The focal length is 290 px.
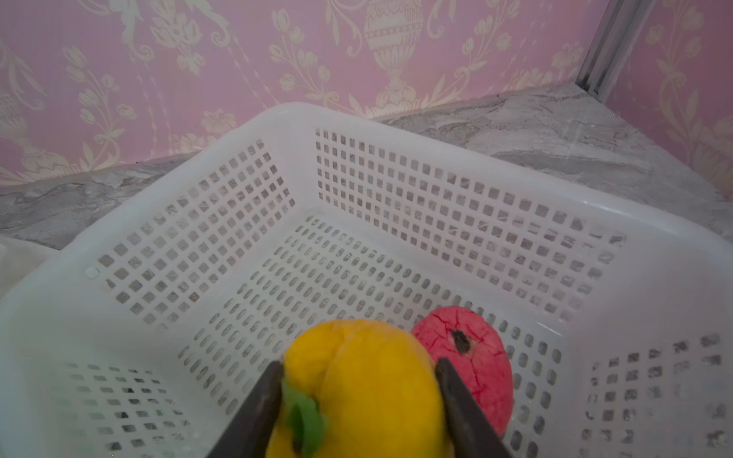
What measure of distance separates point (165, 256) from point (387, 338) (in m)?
0.227

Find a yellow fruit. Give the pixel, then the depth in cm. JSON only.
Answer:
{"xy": [361, 398], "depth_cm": 7.5}

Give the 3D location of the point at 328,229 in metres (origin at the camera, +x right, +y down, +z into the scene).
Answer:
(-0.042, 0.000, 0.324)

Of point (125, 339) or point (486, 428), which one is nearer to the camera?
point (486, 428)

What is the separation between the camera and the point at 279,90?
420 mm

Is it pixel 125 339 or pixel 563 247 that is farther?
pixel 125 339

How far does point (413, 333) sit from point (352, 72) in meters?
0.360

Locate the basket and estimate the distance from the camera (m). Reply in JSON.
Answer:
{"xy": [302, 171], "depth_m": 0.312}

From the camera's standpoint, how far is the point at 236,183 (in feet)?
0.889

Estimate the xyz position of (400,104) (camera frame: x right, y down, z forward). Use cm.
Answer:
(5.5, -18.9, 46.6)

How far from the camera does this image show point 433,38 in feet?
1.314

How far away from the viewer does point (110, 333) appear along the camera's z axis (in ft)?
0.702

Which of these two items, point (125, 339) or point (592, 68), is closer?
point (125, 339)

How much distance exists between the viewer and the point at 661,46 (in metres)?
0.385

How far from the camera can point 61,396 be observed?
15.5 cm

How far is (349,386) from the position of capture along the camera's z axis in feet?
0.252

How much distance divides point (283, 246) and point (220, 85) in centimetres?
25.4

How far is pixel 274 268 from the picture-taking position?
300 mm

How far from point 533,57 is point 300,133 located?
395 millimetres

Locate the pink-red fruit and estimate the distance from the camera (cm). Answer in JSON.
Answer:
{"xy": [475, 362], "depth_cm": 16.8}
